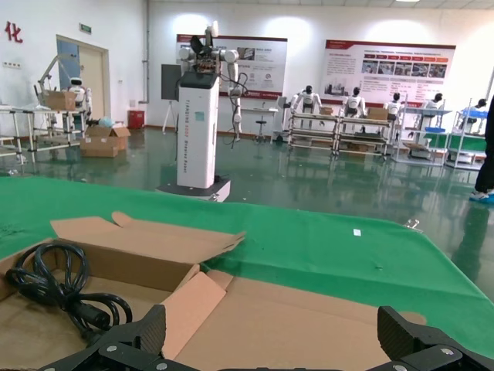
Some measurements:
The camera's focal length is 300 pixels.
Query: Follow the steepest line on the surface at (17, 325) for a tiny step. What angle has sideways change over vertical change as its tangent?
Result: about 88°
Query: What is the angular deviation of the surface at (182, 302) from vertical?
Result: about 40°
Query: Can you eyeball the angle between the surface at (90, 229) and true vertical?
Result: about 61°
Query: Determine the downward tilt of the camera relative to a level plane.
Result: about 16°
